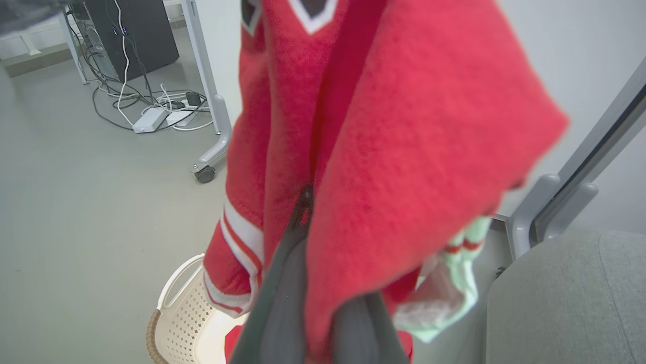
**how far away is the spot at pixel (148,70) from the camera in this shot
Tell me briefly.**
The spot at pixel (148,70) appears at a camera distance of 166.1cm.

**Relative to the camera, is the spot at pixel (196,345) farther off than the spot at pixel (187,129)? Yes or no?**
No.

**Depth check: is the spot at pixel (153,266) in front of the spot at pixel (581,338) from the camera's point of view? Yes or no?**
No.

**How far does the spot at pixel (180,314) lie from the point of view of this shot? Tell me briefly.**
In this image, the depth of the spot at pixel (180,314) is roughly 44.2cm.

